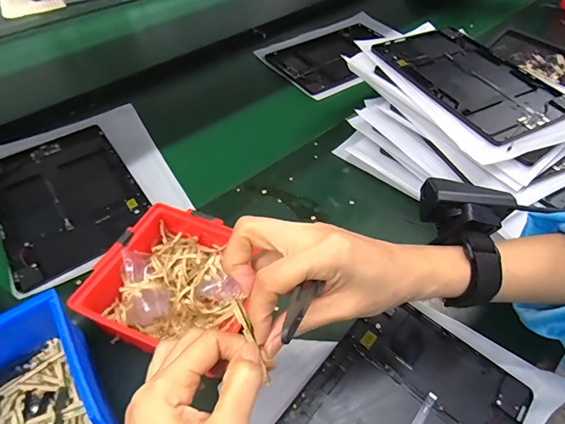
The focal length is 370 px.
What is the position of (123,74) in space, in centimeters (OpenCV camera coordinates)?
(-41.3, -36.1, 103.1)

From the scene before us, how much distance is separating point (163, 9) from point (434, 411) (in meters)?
1.030

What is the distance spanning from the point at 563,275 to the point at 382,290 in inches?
5.81

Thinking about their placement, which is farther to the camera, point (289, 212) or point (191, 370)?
point (289, 212)

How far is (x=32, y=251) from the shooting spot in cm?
44.5

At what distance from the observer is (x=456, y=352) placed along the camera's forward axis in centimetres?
32.9

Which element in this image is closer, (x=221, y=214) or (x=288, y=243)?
(x=288, y=243)

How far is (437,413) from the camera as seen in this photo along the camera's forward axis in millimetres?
301

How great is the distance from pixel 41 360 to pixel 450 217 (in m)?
0.364

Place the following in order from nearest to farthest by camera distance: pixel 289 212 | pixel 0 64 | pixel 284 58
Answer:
pixel 289 212 → pixel 284 58 → pixel 0 64

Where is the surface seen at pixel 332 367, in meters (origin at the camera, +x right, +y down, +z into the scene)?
(0.046, 0.139, 0.331)

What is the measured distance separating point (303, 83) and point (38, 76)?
0.635 metres

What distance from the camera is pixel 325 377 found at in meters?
0.327

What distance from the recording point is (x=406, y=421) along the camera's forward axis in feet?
0.989

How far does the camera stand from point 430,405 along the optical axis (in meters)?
0.305

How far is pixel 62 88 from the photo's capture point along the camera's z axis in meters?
0.933

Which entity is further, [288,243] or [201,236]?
[201,236]

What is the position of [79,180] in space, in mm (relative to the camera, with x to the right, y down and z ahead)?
(-261, -41, 515)

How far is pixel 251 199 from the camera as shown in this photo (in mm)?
470

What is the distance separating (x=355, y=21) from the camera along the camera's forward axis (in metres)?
0.765

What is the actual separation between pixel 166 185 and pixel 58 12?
639 mm

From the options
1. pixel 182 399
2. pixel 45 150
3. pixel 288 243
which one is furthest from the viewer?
pixel 45 150

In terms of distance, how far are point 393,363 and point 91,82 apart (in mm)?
976
